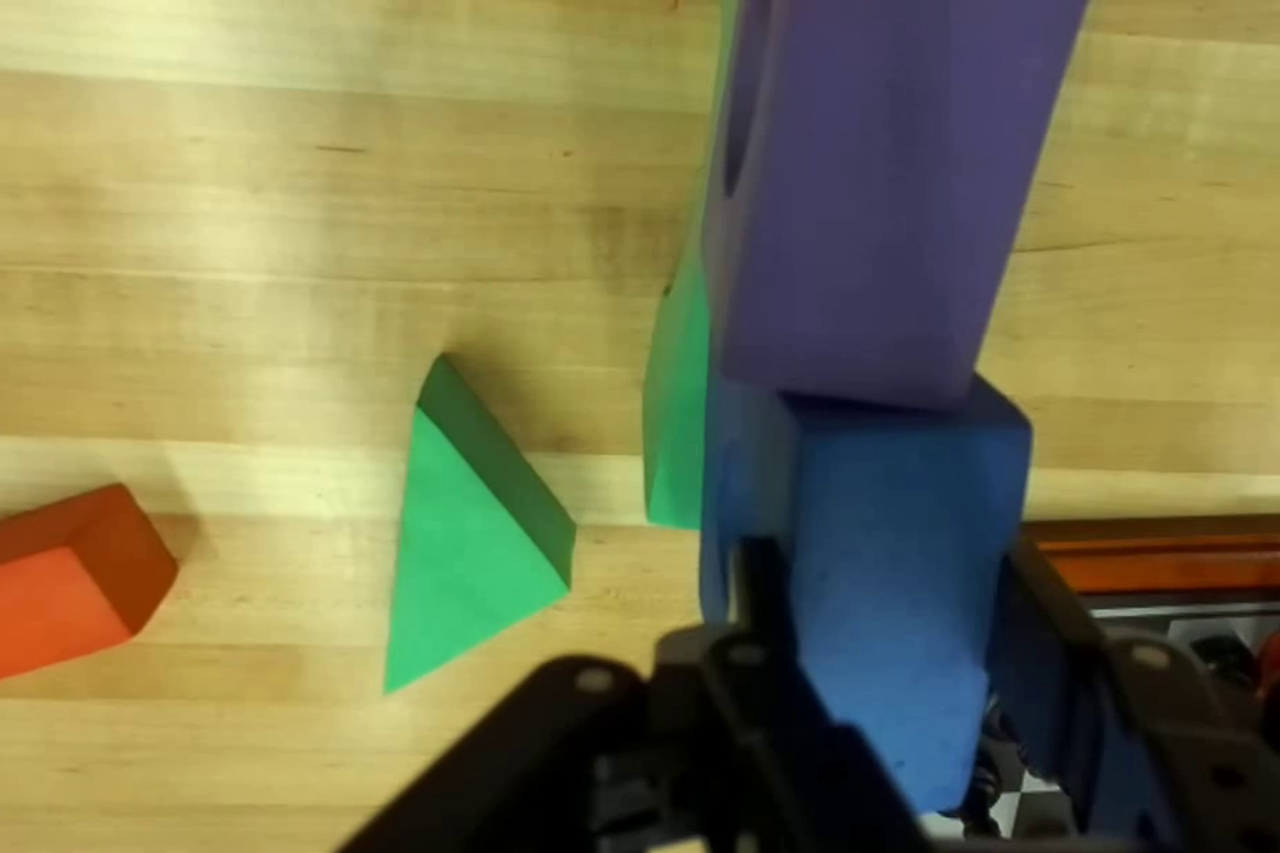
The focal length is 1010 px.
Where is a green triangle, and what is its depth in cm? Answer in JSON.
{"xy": [482, 567], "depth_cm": 29.4}
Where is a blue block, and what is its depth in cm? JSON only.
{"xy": [881, 487], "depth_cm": 14.6}
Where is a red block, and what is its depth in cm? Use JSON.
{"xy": [36, 590], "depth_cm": 28.9}
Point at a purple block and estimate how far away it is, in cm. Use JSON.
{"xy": [888, 101], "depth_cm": 12.4}
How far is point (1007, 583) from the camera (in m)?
0.159
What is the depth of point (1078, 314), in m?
0.308
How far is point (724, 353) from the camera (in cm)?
14.5
